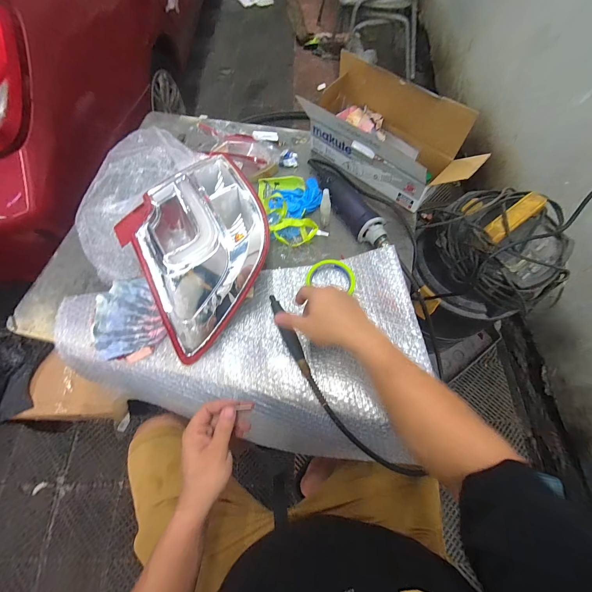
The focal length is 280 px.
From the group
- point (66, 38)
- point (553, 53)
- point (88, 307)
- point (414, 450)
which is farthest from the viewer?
point (66, 38)

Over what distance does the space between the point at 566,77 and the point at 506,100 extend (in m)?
0.293

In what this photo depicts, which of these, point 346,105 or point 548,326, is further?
point 548,326

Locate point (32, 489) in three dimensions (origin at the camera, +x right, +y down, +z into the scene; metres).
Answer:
(-0.931, 0.683, 0.997)

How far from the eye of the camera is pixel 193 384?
0.513 meters

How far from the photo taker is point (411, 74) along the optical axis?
1651 mm

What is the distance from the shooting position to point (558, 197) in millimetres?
1042

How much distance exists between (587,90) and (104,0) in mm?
1960

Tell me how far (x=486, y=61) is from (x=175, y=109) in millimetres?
1549

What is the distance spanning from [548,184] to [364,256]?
3.433ft

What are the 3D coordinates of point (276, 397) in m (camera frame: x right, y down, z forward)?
(-0.034, 0.176, 0.492)

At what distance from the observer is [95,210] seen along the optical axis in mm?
642

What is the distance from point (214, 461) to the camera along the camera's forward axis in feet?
1.203

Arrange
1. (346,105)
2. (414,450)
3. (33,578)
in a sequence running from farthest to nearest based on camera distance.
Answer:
(33,578)
(346,105)
(414,450)

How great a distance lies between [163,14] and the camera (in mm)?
1343

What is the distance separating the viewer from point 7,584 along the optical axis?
89.1 cm

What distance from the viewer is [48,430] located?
1.021 m

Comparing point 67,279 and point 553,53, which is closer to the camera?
point 67,279

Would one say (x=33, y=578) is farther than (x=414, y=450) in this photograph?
Yes

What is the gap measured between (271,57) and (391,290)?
2.297 meters

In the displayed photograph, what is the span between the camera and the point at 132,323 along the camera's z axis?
0.538 metres

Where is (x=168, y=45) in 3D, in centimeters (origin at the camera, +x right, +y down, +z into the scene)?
(-59.6, -116.6, 131.7)

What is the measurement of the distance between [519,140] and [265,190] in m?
1.245
